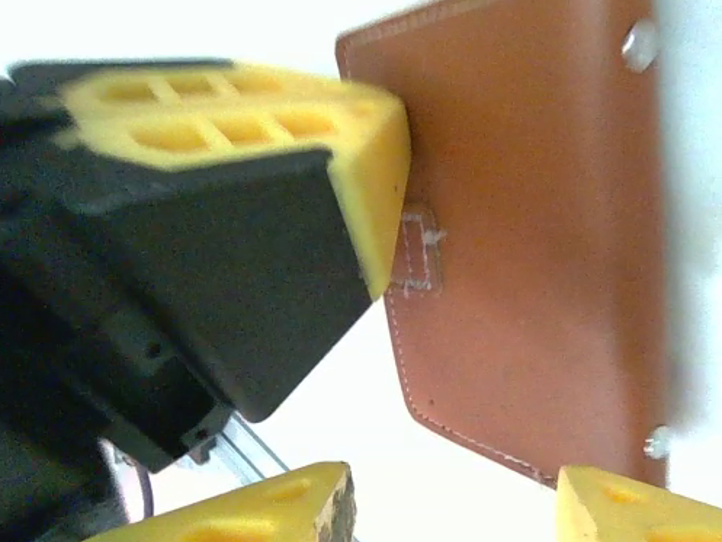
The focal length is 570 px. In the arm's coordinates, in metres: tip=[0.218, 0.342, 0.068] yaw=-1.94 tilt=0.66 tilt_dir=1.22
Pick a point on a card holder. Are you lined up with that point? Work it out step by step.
Card holder: at (538, 214)
Going straight down, the gripper lands at: (566, 378)
Offset right in the picture ≈ -0.010 m
Offset up in the picture ≈ 0.035 m
Picture right, in the arm's axes = (cos(yaw), sin(yaw)) = (cos(-1.94), sin(-1.94)) = (-0.361, -0.933)
Picture up, in the arm's axes = (-sin(yaw), cos(yaw)) = (0.933, -0.361)
Move = offset right × picture right + offset up × picture up = -0.010 × (-0.361, -0.933) + 0.035 × (0.933, -0.361) = (0.036, -0.003) m
Target = tip + move = (0.218, 0.342) + (0.036, -0.003) = (0.254, 0.339) m
Length of the move = √(0.036² + (-0.003)²) = 0.036 m
Lined up (within 0.02 m)? 0.036 ≥ 0.02, so no
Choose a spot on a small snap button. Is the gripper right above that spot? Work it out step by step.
Small snap button: at (642, 42)
Going straight down, the gripper lands at: (566, 378)
Offset right in the picture ≈ 0.004 m
Offset up in the picture ≈ 0.066 m
Picture right, in the arm's axes = (cos(yaw), sin(yaw)) = (cos(-1.94), sin(-1.94)) = (-0.361, -0.933)
Picture up, in the arm's axes = (-sin(yaw), cos(yaw)) = (0.933, -0.361)
Move = offset right × picture right + offset up × picture up = 0.004 × (-0.361, -0.933) + 0.066 × (0.933, -0.361) = (0.060, -0.028) m
Target = tip + move = (0.218, 0.342) + (0.060, -0.028) = (0.278, 0.314) m
Length of the move = √(0.060² + (-0.028)²) = 0.066 m
Lined up (within 0.02 m)? 0.066 ≥ 0.02, so no
